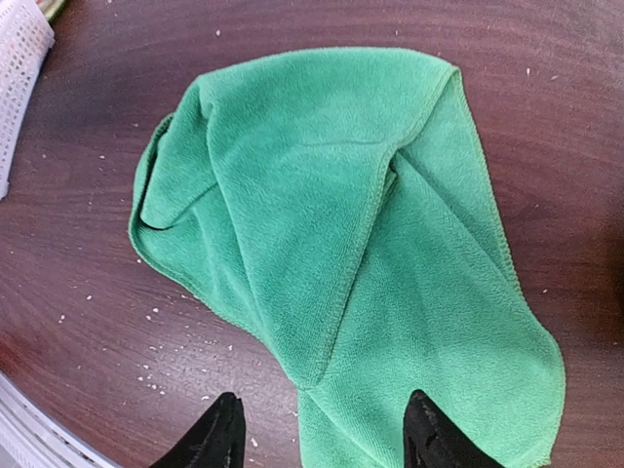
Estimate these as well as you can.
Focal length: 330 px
nearest to cam (the spot at pixel 89,194|the spot at pixel 350,423):
the spot at pixel 350,423
sensor-to-spot at pixel 235,223 distance:
190 millimeters
depth reading for the spot at pixel 277,425:
194 millimeters
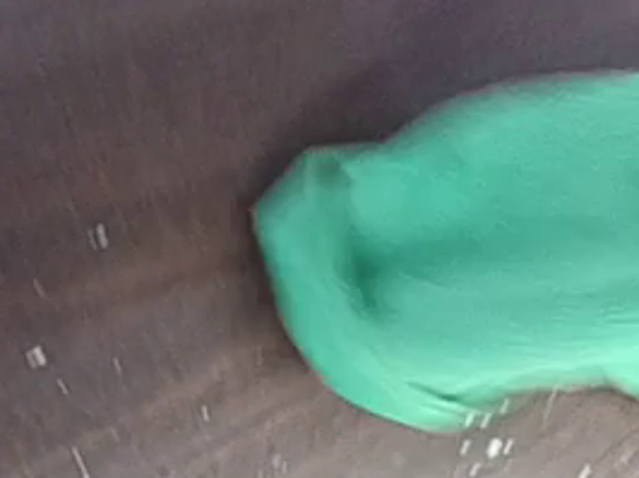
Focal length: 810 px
nearest to cam (the spot at pixel 87,303|the spot at pixel 484,90):
the spot at pixel 87,303
sensor-to-spot at pixel 13,102 distance:
278 millimeters
depth reading for the spot at pixel 306,471:
280 millimeters
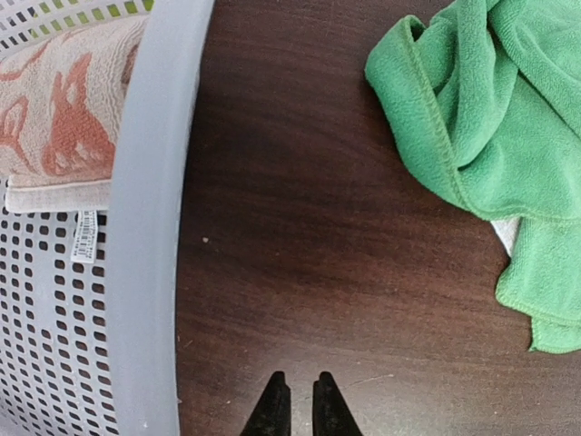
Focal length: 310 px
sensor-to-spot at pixel 565,243 distance:
136 millimeters
depth reading for the spot at pixel 211,421:
148 millimeters
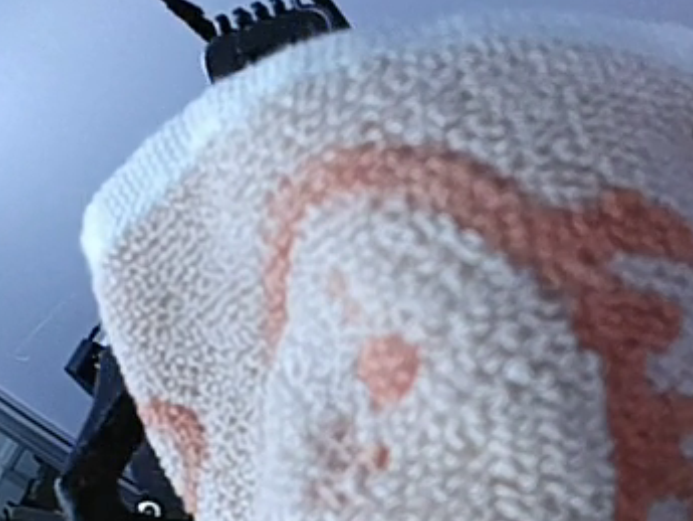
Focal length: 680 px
sensor-to-spot at pixel 27,371 distance:
681 millimeters
depth reading for the spot at pixel 123,449:
137 millimeters
